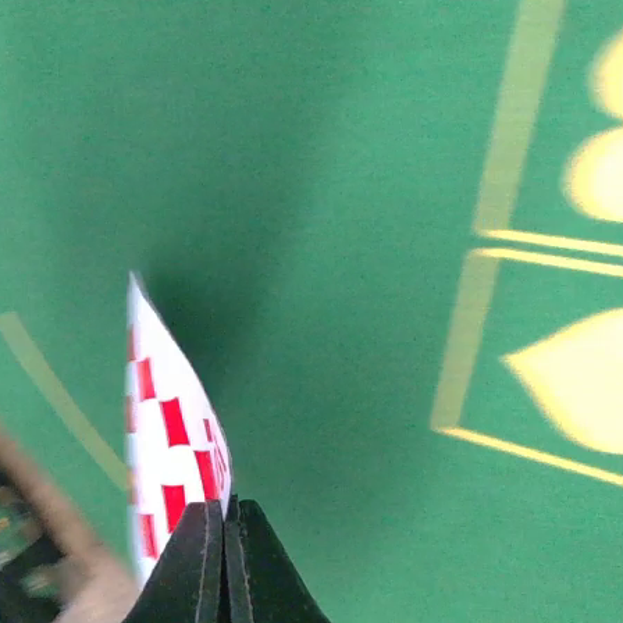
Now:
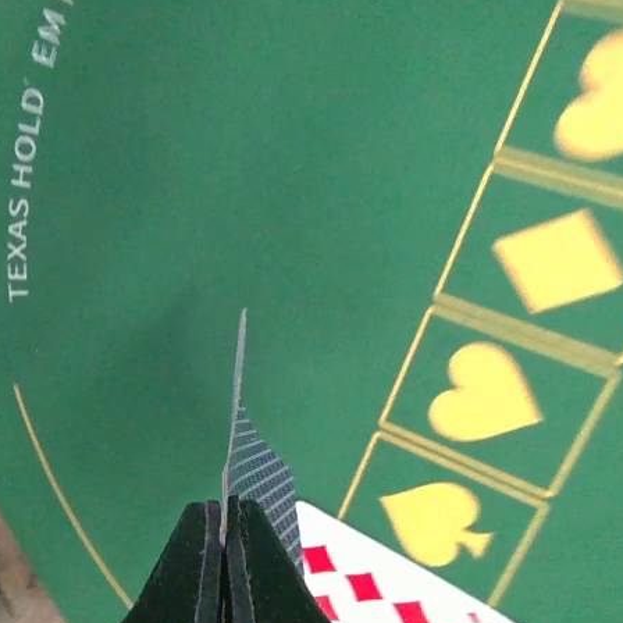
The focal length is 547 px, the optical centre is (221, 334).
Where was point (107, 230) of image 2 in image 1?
[35, 68]
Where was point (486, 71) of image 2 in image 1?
out of view
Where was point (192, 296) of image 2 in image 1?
[160, 122]
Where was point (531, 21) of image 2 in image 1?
out of view
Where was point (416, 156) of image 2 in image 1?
out of view
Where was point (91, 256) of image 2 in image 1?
[28, 115]
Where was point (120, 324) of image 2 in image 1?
[87, 197]
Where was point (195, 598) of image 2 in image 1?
on the gripper
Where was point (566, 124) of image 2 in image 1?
out of view
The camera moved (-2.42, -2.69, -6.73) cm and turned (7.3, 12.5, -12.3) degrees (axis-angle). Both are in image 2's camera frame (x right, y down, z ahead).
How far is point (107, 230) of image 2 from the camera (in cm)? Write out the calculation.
In image 1: (35, 68)
Lens distortion: small
Without the rotation = (35, 68) rotated by (-7.3, -12.5, 12.3) degrees = (-36, 83)
Shift in y = 83 - 230 = -147 px
Pixels from centre = 83 - 334 = -251 px
Depth = (focal length · move down - pixels from centre · move ahead) / shift = (547 · (-2.69) - (-251) · (-6.73)) / (-147) = (-1471.43 - 1689.23) / (-147) = -3160.66 / (-147) = 21.5 cm
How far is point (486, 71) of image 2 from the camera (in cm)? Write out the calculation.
In image 1: out of view, so can't triangulate
Depth by eye ≈ 15.8 cm
